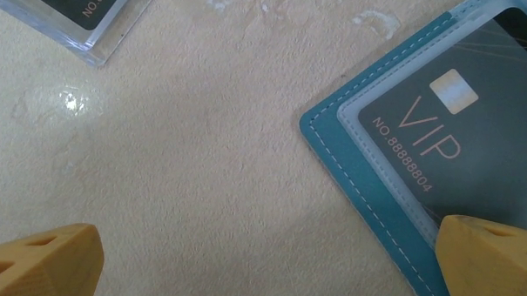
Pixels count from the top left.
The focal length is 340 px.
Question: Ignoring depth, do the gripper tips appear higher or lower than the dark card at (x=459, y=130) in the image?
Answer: lower

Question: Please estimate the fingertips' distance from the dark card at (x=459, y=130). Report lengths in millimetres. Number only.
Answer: 63

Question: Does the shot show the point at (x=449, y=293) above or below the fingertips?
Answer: below

